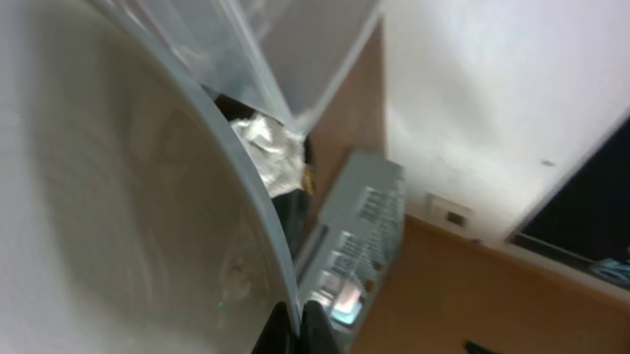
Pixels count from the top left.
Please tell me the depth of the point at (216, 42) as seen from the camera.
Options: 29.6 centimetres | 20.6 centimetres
29.6 centimetres
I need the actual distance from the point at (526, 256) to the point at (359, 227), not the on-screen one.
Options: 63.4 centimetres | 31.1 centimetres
63.4 centimetres
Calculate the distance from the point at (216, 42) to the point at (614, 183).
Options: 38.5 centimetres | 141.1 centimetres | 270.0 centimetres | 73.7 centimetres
73.7 centimetres
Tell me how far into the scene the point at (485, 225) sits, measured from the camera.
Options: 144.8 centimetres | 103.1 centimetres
103.1 centimetres
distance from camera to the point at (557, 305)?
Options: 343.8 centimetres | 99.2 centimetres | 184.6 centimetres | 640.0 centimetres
99.2 centimetres
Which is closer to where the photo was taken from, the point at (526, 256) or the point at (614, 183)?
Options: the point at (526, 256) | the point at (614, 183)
the point at (614, 183)
